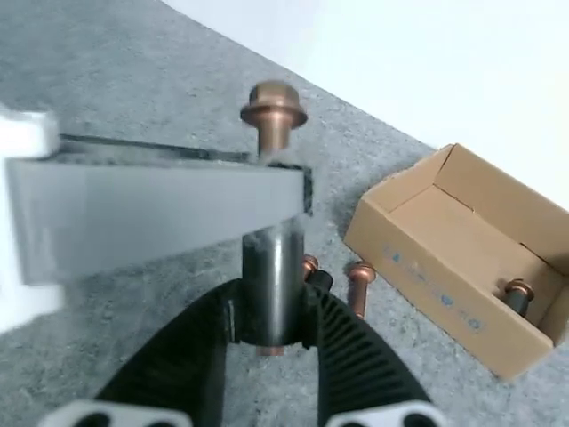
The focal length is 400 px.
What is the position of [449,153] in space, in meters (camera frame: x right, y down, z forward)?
(0.151, -0.060, 0.396)

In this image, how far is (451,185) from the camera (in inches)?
15.83

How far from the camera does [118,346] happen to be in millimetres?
237

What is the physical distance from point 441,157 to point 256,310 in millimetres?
325

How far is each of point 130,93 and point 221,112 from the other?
0.336 ft

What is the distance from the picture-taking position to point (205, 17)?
59.5cm

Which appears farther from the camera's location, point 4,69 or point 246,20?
point 246,20

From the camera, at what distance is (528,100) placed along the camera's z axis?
0.40m

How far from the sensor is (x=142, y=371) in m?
0.08

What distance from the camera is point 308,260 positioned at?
301mm

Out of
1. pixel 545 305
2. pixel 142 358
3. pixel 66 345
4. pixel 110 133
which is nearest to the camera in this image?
pixel 142 358

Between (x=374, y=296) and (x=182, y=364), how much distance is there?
23.6 centimetres

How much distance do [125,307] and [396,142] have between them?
14.33 inches

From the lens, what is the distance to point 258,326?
11.3 cm

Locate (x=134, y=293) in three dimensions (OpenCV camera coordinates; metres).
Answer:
(-0.106, 0.052, 0.265)

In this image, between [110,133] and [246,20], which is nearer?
[110,133]

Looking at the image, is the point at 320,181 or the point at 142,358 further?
the point at 320,181

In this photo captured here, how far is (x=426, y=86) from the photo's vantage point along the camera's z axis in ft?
1.47

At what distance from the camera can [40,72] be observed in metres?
0.45

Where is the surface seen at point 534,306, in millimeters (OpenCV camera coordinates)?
(194, 75, 327)

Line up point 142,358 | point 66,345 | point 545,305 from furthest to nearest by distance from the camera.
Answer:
point 545,305, point 66,345, point 142,358

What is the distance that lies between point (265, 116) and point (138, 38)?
545 mm

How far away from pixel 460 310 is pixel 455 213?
0.511ft
